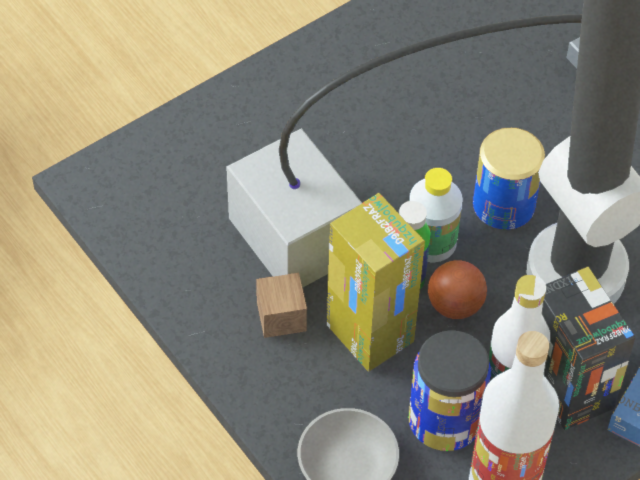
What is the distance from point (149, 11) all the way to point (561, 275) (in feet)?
4.80

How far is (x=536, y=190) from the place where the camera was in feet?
7.12

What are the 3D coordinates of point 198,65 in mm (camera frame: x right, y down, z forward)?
(-216, -310, 3325)

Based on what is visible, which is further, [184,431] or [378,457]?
[184,431]

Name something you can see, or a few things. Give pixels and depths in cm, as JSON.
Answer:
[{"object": "bottle", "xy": [517, 417], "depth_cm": 183.8}, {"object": "cube", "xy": [281, 305], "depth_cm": 209.3}]

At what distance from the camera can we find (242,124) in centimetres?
229.5

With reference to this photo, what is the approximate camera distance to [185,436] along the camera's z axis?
291.2 cm

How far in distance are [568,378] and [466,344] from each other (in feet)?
0.39

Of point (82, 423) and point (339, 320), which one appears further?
point (82, 423)

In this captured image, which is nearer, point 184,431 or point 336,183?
point 336,183

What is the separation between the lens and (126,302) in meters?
2.17

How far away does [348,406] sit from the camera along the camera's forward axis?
81.81 inches

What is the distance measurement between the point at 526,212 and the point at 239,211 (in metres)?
0.34

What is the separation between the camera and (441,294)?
2.10 metres

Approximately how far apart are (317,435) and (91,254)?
0.36 meters

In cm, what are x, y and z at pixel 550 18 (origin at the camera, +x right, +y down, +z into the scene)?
(25.8, -24.8, 209.4)

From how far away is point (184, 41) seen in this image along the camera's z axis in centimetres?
335.5

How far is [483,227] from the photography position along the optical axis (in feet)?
7.27
